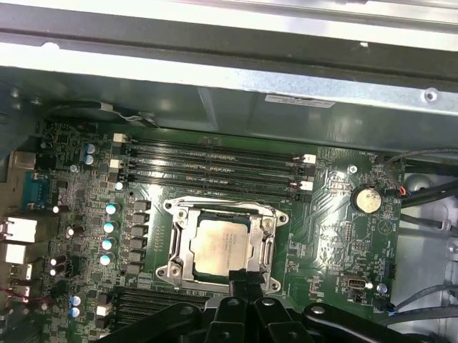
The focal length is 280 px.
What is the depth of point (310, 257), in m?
0.235
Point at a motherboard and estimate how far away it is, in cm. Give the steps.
Position in the image: (162, 210)
Edges: (57, 233), (399, 207)
Apparent size = sqrt((399 - 57)^2 + (233 - 207)^2) = 343 px
Real size ≈ 28.9 cm
Distance = focal length * real size / apparent size = 280 * 28.9 / 343 = 23.6 cm
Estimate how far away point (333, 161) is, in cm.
23.5
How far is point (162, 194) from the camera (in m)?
0.237
